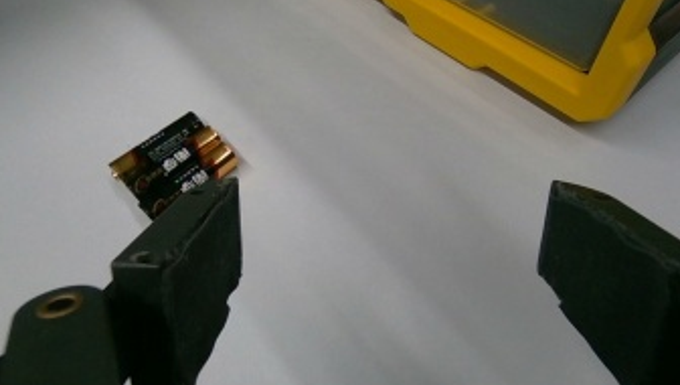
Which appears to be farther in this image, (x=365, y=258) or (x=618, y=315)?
(x=365, y=258)

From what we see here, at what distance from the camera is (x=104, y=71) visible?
0.273 meters

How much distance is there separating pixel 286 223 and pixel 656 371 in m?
0.153

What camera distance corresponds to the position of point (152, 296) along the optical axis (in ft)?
0.220

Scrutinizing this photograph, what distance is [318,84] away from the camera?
0.252m

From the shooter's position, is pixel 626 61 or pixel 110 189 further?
pixel 110 189

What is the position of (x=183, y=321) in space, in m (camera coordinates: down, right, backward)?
(0.020, -0.025, -0.071)

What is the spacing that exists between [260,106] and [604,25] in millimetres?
173

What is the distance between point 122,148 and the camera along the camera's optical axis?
23.7cm

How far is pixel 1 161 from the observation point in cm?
23.8

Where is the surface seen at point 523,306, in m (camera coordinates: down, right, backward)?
(0.045, 0.073, -0.174)

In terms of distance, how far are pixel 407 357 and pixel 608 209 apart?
10.6cm

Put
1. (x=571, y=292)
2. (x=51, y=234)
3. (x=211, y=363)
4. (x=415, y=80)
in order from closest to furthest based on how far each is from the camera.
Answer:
1. (x=571, y=292)
2. (x=211, y=363)
3. (x=51, y=234)
4. (x=415, y=80)

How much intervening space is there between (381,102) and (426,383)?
0.144 m

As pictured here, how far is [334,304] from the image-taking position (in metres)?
0.181

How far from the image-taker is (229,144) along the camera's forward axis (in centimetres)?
23.2

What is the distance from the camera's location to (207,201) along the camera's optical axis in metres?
0.088
